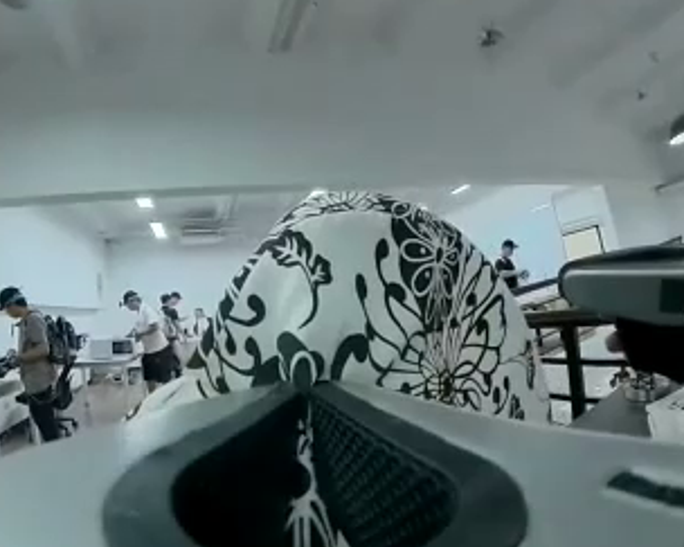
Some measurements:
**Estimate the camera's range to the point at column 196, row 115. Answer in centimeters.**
Maybe 225.9 centimeters.

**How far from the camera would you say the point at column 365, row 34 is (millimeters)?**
The depth is 2788 millimeters.

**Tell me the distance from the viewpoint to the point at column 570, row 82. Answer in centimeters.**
Depth: 424.5 centimeters.

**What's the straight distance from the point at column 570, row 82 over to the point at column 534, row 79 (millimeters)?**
About 993 millimeters apart.

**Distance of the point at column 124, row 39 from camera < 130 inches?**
yes

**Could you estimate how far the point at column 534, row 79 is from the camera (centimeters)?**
Around 389.1 centimeters.

